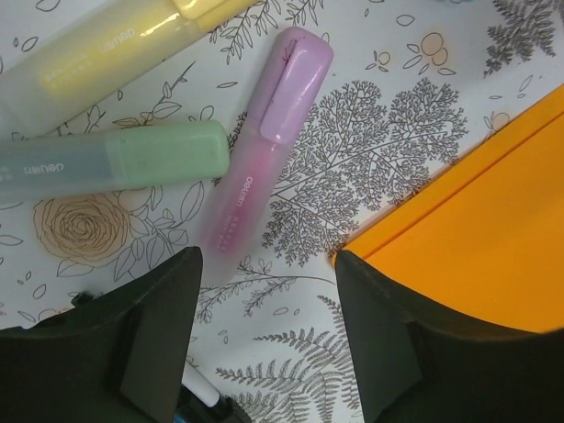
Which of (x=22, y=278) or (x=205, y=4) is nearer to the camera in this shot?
(x=205, y=4)

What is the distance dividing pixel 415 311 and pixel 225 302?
0.406ft

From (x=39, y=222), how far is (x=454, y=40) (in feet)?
0.672

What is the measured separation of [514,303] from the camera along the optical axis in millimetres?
231

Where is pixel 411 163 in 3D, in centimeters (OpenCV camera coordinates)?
(6.6, -2.5, 18.7)

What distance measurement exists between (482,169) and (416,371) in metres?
0.162

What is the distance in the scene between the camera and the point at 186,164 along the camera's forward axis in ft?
0.465

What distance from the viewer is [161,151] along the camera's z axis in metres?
0.137

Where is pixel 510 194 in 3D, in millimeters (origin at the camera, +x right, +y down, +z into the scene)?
(128, -9, 204)

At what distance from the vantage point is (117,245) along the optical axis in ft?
0.536

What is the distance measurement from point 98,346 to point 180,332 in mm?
56

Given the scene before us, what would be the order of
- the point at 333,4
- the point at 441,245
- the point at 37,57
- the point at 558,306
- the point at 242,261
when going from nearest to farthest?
the point at 37,57
the point at 333,4
the point at 242,261
the point at 441,245
the point at 558,306

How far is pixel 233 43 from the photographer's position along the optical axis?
147mm

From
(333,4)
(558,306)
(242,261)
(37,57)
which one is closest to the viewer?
(37,57)

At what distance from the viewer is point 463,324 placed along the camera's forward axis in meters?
0.074

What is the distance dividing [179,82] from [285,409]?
0.659 ft

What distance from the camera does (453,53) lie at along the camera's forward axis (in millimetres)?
172

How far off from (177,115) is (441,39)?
0.125m

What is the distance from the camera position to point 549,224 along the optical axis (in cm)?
21.8

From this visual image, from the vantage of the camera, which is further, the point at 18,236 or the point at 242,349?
the point at 242,349

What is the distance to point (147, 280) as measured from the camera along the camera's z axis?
0.103 meters

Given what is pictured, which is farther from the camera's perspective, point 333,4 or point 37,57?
point 333,4

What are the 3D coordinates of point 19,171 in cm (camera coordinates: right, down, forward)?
(-9.8, -1.5, 13.0)
